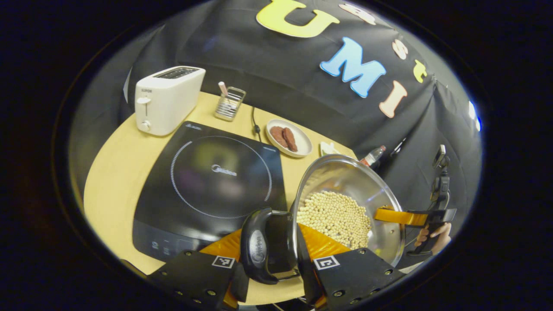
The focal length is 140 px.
<question>The spot at (198, 214) or the shiny stainless-steel pot seen at (345, 207): which one is farther away from the camera?</question>
<answer>Comparing how far the spot at (198, 214) and the shiny stainless-steel pot seen at (345, 207) are from the camera, the farther is the shiny stainless-steel pot seen at (345, 207).</answer>
<question>Give the depth of the spot at (263, 178) relative to the camera.</question>
<answer>The camera is separated from the spot at (263, 178) by 30.7 cm.</answer>
<question>How far is the white toaster seen at (166, 99) from me, looking through this camera?</question>
<answer>The distance from the camera to the white toaster seen at (166, 99) is 20.5 cm.</answer>
<question>Depth of the spot at (311, 255) from the viewer?</question>
<answer>The camera sees the spot at (311, 255) at a depth of 7.3 cm.</answer>
<question>In terms of distance from the camera, by what margin does the spot at (231, 66) exceed the spot at (367, 174)?</question>
<answer>The depth gap between the spot at (367, 174) and the farther spot at (231, 66) is 20.0 cm.</answer>
<question>How far away from the viewer does the spot at (171, 199) sit?</question>
<answer>The spot at (171, 199) is at a depth of 17.2 cm.</answer>
<question>Tell me the distance between the camera and the spot at (247, 160).</question>
<answer>From the viewpoint of this photo, the spot at (247, 160) is 32.1 cm away.</answer>
